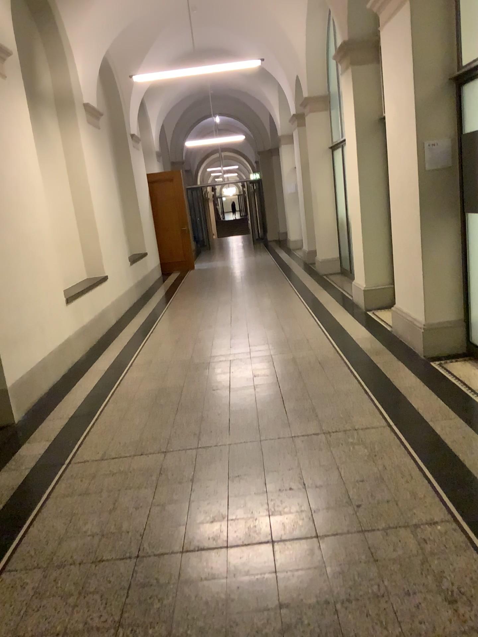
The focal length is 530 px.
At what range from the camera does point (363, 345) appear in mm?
4945

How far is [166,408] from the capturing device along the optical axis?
13.4ft

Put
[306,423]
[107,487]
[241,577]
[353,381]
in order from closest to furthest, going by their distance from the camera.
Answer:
[241,577], [107,487], [306,423], [353,381]

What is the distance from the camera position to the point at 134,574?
223 cm

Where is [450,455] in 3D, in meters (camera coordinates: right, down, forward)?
(1.13, 0.75, 2.85)

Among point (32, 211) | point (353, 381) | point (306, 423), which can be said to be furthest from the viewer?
point (32, 211)

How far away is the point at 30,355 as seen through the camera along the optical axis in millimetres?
4523

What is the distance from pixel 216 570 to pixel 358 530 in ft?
2.11

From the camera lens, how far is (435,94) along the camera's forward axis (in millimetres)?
4090

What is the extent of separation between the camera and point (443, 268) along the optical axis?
14.4 feet

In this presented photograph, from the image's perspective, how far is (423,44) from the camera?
4.00 meters

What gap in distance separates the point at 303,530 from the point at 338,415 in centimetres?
127

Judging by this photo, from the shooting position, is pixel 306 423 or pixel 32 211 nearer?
pixel 306 423

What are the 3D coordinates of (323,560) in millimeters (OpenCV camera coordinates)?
(344, 999, 2178)

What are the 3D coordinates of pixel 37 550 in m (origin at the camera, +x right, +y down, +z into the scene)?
(-0.94, 1.09, 2.47)

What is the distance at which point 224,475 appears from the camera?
2.96m

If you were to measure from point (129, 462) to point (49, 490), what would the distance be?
0.47 meters

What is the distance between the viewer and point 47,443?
365 cm

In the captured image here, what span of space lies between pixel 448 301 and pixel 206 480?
2.67 m

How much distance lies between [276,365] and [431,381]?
4.45 feet

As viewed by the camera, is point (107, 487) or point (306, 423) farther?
point (306, 423)

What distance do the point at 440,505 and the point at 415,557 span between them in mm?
399
